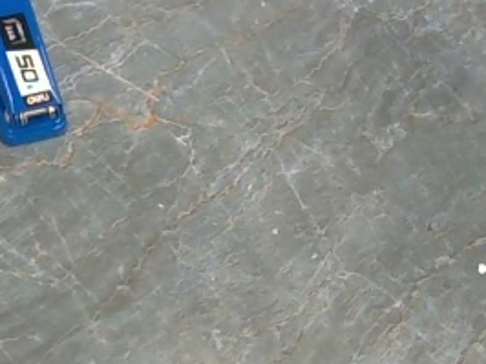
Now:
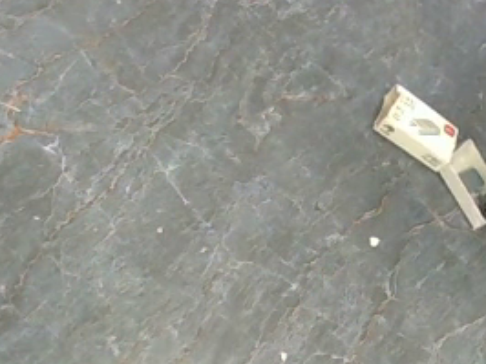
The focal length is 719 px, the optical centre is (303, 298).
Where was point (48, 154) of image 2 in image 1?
[179, 145]
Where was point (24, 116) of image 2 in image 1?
[161, 105]
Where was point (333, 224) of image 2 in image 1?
[444, 246]
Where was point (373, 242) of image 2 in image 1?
[481, 269]
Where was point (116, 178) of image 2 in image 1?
[239, 175]
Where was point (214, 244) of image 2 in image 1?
[325, 251]
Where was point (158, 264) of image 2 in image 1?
[269, 264]
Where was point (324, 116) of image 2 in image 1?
[448, 137]
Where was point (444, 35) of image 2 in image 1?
out of view
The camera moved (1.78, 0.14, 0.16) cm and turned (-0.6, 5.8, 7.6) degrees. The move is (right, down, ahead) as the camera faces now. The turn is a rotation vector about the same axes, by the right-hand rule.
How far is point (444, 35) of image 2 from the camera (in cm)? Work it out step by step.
In image 1: out of view, so can't triangulate
Depth by eye ≈ 51.7 cm
